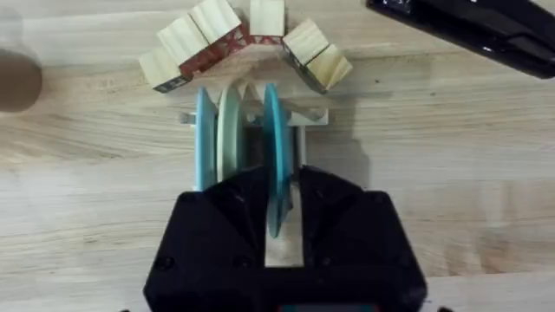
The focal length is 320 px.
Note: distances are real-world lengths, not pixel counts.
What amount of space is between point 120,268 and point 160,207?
7.4 centimetres

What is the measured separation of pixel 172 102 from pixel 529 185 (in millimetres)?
350

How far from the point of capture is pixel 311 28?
269mm

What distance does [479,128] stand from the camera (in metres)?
0.299

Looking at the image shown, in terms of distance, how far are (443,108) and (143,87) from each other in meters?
0.286

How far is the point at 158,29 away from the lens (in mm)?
301

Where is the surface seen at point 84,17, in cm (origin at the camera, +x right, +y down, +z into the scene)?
(-18.7, -12.8, 30.2)

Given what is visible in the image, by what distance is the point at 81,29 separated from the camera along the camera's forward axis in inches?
11.91

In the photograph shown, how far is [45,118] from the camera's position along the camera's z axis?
30.8 cm

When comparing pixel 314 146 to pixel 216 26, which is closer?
pixel 216 26

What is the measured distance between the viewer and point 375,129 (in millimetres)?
302

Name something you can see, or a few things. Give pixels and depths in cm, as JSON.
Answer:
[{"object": "black stapler", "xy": [468, 21], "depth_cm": 27.2}, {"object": "dish rack", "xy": [298, 117], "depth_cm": 28.8}]

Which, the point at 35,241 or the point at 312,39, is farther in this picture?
the point at 35,241

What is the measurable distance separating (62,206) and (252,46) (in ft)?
0.799

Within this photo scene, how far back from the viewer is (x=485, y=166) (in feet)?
0.988

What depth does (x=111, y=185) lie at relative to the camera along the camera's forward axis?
1.017 ft

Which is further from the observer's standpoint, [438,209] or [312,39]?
[438,209]

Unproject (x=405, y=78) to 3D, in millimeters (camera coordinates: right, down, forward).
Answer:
(117, -69, 298)
